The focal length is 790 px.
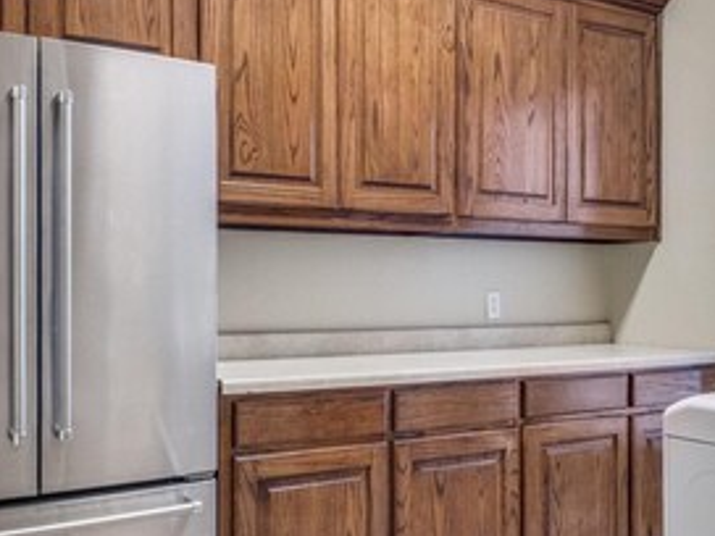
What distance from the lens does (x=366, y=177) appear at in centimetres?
273

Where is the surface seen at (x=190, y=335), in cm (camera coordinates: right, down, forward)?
(-45, 18, 210)

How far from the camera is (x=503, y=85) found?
303 cm

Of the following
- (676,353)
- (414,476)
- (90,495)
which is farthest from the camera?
(676,353)

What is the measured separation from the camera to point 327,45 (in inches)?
104

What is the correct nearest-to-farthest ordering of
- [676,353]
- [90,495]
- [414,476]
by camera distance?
[90,495]
[414,476]
[676,353]

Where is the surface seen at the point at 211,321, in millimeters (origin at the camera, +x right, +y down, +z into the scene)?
(-398, 147, 2142)

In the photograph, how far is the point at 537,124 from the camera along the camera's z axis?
3.12 meters

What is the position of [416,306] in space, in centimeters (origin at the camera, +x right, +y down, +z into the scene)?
(24, 16, 325)

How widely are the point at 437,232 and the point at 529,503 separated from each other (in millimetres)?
1014

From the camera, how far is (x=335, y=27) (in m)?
2.67

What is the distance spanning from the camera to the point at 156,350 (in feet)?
6.72

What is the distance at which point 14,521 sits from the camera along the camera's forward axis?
1868 mm

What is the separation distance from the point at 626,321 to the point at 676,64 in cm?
117

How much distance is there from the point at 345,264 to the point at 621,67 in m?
1.47

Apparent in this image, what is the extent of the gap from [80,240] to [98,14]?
74 centimetres

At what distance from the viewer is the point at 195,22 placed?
2.41 meters

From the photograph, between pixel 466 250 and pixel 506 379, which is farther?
pixel 466 250

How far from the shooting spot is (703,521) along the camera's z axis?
4.44 feet

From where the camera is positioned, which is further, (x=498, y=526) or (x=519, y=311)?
(x=519, y=311)

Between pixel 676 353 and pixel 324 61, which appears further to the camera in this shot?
pixel 676 353

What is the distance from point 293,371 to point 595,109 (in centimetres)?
175

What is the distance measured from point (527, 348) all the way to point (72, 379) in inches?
83.0
